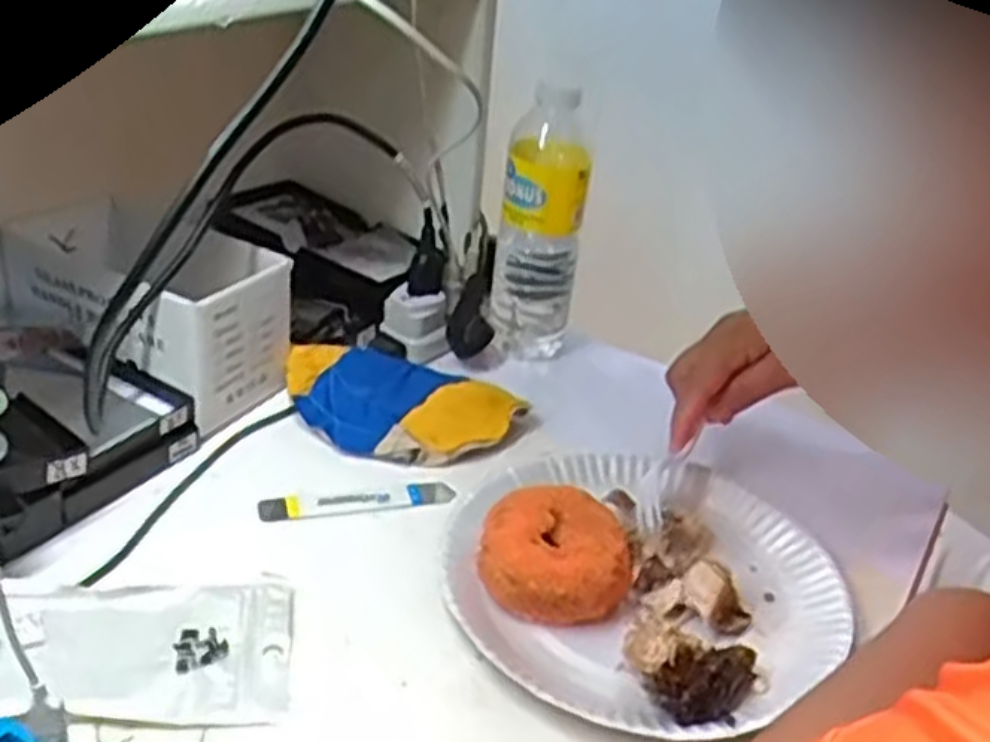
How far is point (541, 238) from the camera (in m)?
0.721
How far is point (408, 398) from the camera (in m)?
0.659
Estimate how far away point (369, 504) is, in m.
0.597
